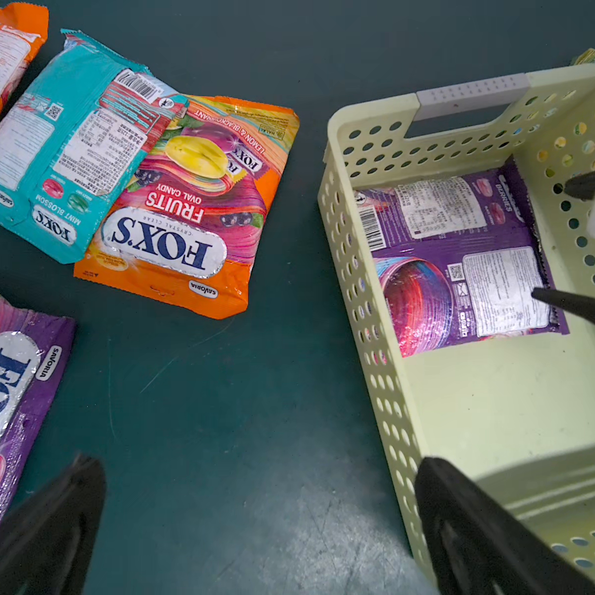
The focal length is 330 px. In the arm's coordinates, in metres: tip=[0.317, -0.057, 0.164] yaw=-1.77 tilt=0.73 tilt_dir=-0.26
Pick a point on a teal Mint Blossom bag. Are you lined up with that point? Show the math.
Teal Mint Blossom bag: at (58, 154)
Spot straight below the gripper: (250, 418)
Offset right in the picture ≈ -0.148 m
Offset up in the picture ≈ 0.182 m
Picture right, in the arm's axes = (cos(yaw), sin(yaw)) = (cos(-1.77), sin(-1.77)) = (-0.198, -0.980)
Picture up, in the arm's axes = (-sin(yaw), cos(yaw)) = (0.980, -0.198)
Move = offset right × picture right + offset up × picture up = -0.148 × (-0.198, -0.980) + 0.182 × (0.980, -0.198) = (0.208, 0.109) m
New position = tip + move = (0.317, -0.057) + (0.208, 0.109) = (0.525, 0.052) m
Distance to move = √(0.208² + 0.109²) = 0.235 m
Lined up (within 0.02 m)? 0.235 ≥ 0.02, so no
